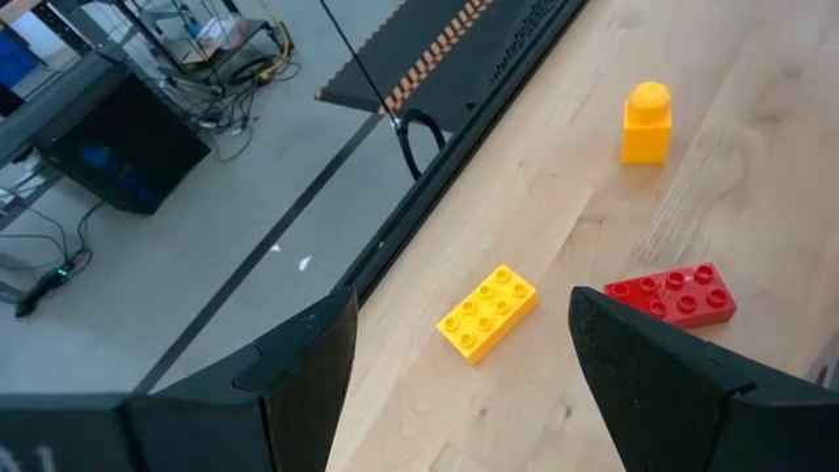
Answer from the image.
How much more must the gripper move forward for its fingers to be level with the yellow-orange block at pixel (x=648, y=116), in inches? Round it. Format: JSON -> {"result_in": 8}
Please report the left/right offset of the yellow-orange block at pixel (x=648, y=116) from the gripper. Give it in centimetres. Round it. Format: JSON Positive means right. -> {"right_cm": 14}
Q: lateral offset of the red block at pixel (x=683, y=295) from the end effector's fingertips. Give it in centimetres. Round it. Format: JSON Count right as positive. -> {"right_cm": 14}
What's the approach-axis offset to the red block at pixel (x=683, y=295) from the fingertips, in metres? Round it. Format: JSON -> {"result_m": 0.12}
